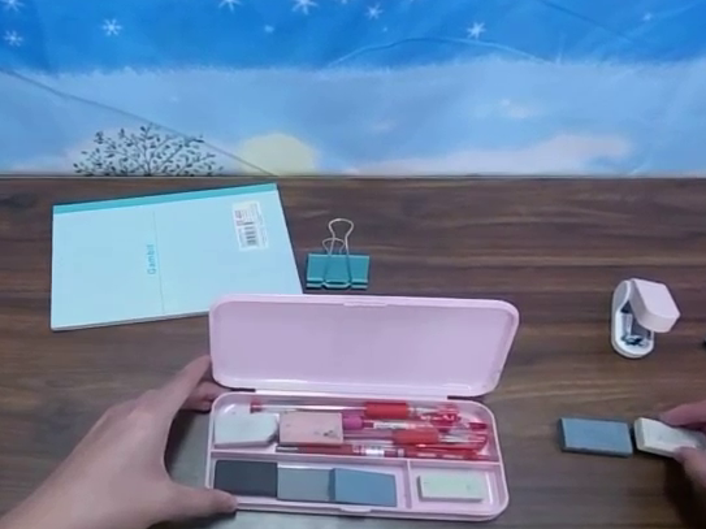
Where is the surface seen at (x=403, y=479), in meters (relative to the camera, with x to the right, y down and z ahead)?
(0.034, 0.164, 0.455)

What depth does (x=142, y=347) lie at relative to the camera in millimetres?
499

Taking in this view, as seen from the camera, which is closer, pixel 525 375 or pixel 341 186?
pixel 525 375

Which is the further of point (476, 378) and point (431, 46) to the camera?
point (431, 46)

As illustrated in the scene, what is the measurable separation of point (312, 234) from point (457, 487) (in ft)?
0.856

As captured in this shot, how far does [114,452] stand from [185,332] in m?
0.176

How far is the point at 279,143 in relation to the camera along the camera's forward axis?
0.608 meters

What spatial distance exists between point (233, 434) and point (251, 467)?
0.095ft

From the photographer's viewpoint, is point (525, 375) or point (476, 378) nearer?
point (476, 378)

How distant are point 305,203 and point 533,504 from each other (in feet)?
1.083

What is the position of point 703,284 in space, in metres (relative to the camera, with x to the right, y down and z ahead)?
(0.283, 0.021, 0.619)

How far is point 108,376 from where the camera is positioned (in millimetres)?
479

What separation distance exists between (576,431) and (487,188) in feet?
0.878

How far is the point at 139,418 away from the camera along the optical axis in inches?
14.69

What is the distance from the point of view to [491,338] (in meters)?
0.467

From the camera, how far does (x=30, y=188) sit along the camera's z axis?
0.581 metres

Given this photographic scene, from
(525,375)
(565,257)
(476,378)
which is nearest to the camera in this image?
(476,378)

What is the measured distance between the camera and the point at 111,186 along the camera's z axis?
59.9 cm

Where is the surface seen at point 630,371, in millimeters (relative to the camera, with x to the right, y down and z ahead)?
(209, 93, 557)

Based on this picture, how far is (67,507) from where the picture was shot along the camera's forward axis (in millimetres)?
326

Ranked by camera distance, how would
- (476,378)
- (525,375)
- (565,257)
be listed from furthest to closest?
(565,257) → (525,375) → (476,378)

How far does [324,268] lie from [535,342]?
0.178 m

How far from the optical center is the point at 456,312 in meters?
0.445
